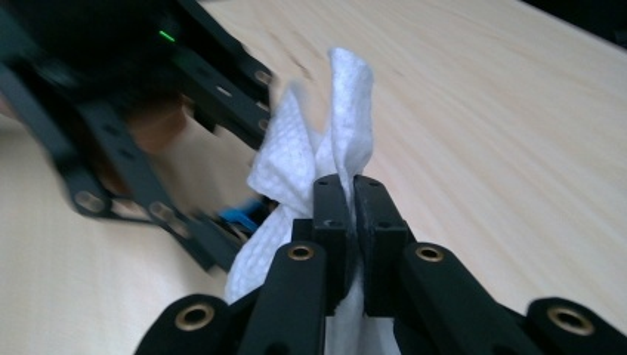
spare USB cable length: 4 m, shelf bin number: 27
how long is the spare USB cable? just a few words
4 m
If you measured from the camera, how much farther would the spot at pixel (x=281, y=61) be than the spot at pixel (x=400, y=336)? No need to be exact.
The additional distance from the camera to the spot at pixel (x=281, y=61), beyond the spot at pixel (x=400, y=336), is 0.24 m.
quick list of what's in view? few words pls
two black grippers, white cloth, light wood-grain surface
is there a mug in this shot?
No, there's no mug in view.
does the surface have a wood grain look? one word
Yes
